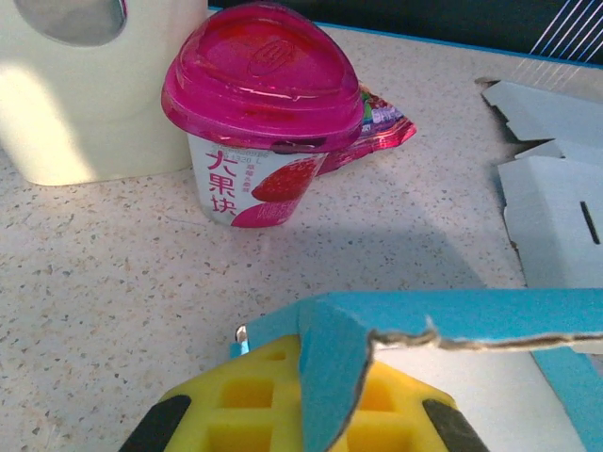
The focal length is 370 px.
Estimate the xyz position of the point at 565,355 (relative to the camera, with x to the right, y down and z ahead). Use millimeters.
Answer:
(144, 71, 197)

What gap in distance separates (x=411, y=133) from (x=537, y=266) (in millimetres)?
144

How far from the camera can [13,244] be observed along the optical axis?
0.680ft

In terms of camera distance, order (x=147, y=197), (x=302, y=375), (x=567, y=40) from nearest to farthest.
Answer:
(x=302, y=375) < (x=147, y=197) < (x=567, y=40)

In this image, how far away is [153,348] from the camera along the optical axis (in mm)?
192

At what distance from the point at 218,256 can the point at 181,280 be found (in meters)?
0.027

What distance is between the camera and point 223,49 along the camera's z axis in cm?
16.3

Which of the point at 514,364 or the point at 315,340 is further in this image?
the point at 514,364

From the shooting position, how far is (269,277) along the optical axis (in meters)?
0.231

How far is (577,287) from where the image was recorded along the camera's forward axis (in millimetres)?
258

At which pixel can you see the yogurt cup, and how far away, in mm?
(253, 112), 157 mm

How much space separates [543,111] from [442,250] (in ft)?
0.798

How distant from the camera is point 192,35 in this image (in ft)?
0.553

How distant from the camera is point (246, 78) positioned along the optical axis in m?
0.158

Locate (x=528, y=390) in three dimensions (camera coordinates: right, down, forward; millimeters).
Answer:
(120, 87, 192)

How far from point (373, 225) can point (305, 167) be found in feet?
0.321

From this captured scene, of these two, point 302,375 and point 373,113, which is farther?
point 373,113

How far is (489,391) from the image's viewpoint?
0.630 ft
